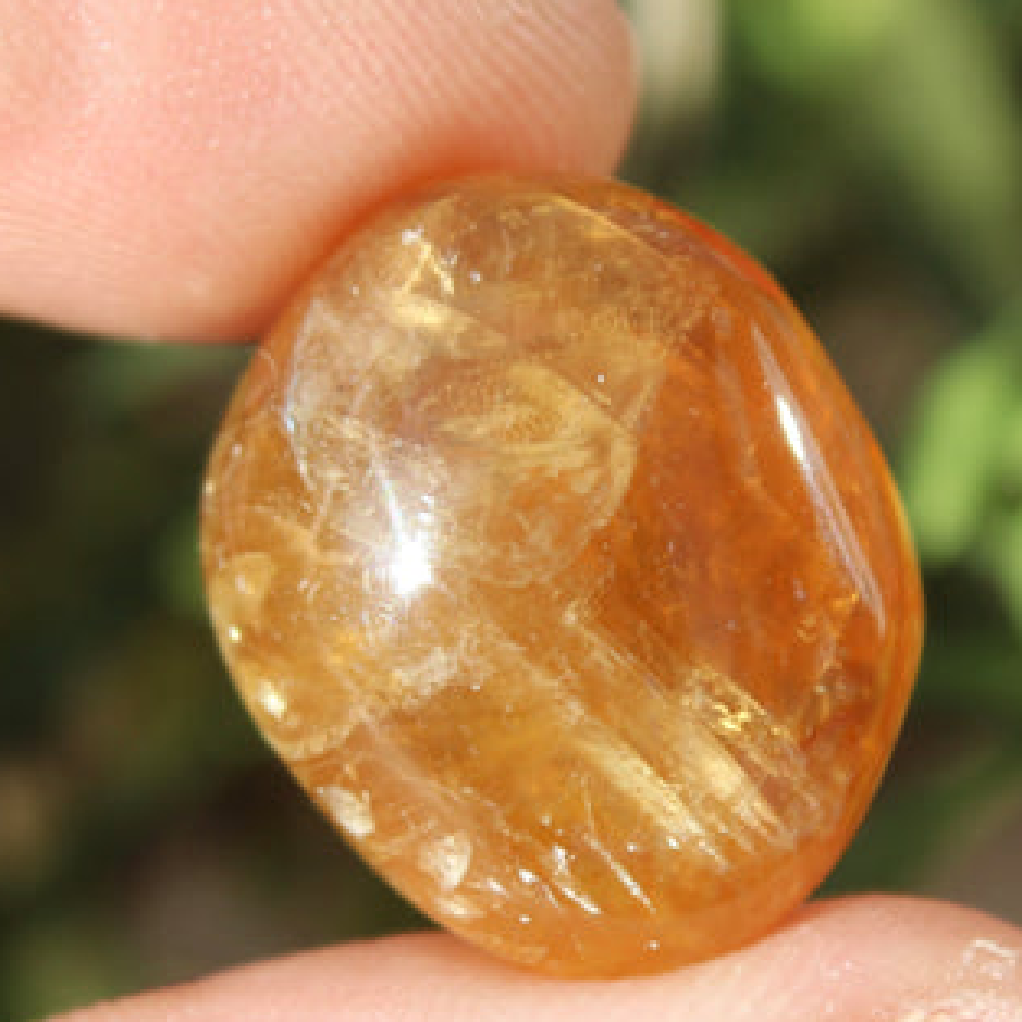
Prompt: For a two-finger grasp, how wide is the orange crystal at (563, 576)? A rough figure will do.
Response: 2 centimetres

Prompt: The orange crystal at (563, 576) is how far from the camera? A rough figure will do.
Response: 8 centimetres

